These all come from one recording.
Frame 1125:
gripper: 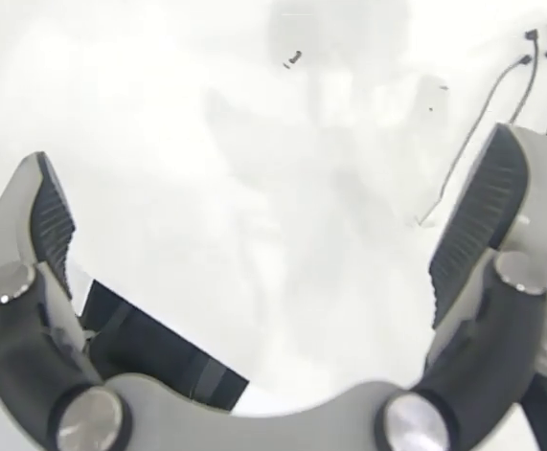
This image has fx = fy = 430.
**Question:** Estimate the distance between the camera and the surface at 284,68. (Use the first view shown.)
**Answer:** 8.5 inches

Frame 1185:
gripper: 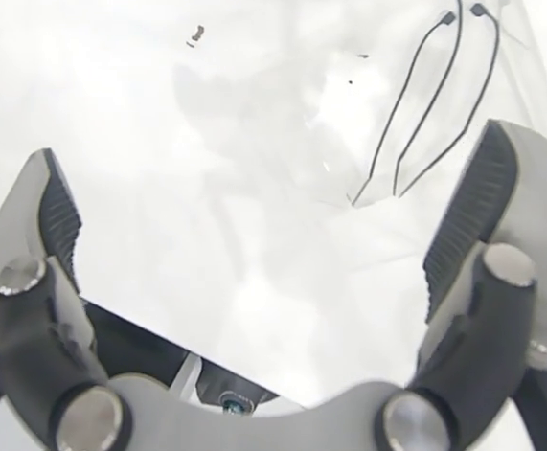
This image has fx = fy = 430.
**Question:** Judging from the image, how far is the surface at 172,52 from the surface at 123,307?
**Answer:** 7.1 inches

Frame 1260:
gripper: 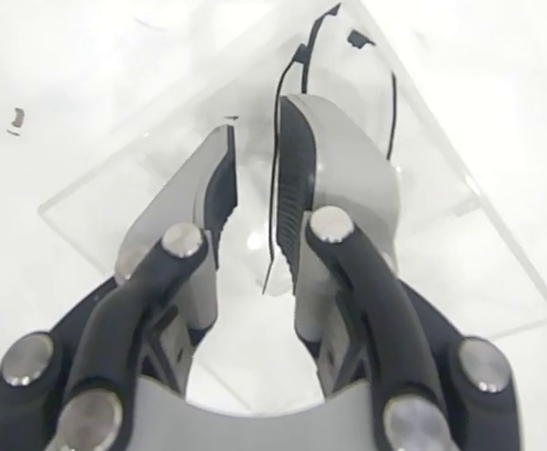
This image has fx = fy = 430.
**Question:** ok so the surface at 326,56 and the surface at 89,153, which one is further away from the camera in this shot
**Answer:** The surface at 89,153

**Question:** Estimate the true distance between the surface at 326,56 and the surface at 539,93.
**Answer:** 2.4 inches

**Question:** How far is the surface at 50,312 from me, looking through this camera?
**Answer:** 7.8 inches

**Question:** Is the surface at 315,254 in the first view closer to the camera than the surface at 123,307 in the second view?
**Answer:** Yep

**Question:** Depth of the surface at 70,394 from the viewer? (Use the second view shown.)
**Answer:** 2.7 inches

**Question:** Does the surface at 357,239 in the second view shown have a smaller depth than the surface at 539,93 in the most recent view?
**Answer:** Nope

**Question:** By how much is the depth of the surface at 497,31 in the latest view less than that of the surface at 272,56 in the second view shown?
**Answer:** 2.8 inches

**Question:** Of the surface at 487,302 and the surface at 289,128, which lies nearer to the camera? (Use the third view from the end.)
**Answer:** The surface at 487,302

